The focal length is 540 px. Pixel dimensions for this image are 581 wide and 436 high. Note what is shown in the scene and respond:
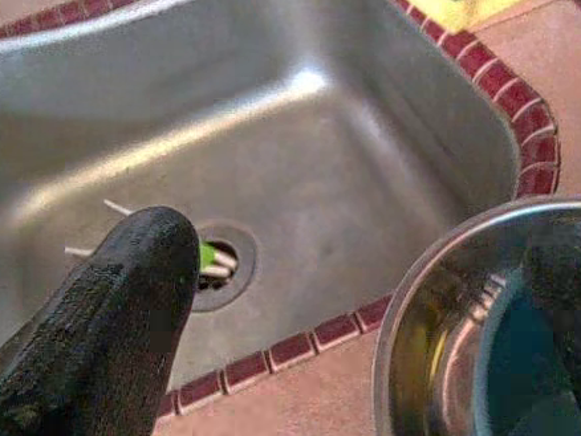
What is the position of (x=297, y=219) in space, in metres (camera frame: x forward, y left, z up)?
(0.444, -0.006, -0.001)

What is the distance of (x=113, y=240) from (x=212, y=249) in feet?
1.178

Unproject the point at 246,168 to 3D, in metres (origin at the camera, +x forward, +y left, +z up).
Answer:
(0.481, 0.039, 0.044)

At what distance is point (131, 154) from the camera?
0.496 metres

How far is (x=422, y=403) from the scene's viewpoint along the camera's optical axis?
0.579ft

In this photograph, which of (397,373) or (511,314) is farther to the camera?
(397,373)

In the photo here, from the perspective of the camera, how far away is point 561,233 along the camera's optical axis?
90mm

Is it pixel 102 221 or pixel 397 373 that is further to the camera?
pixel 102 221

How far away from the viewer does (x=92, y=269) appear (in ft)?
0.256

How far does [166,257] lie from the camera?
90mm

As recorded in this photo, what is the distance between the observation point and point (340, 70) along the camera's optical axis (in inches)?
18.37

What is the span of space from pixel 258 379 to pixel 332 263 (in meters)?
0.214

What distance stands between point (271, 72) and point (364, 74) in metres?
0.090

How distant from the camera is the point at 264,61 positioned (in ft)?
1.548

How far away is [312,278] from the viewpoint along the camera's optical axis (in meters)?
0.411

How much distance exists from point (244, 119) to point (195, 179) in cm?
7.3

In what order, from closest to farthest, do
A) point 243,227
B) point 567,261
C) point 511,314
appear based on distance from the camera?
1. point 567,261
2. point 511,314
3. point 243,227
